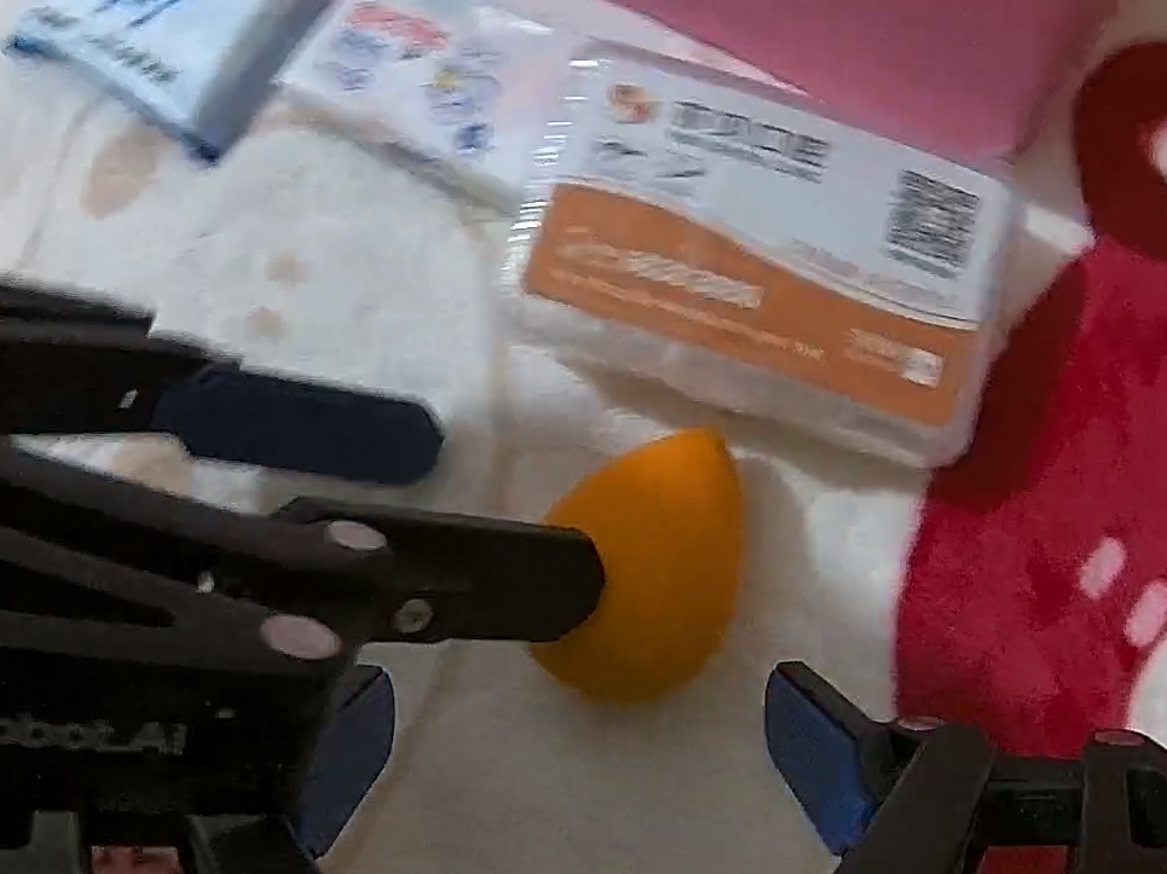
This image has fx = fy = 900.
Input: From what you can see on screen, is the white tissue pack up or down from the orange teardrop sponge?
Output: up
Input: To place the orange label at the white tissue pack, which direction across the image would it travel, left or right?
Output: left
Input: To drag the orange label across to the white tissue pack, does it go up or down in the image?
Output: up
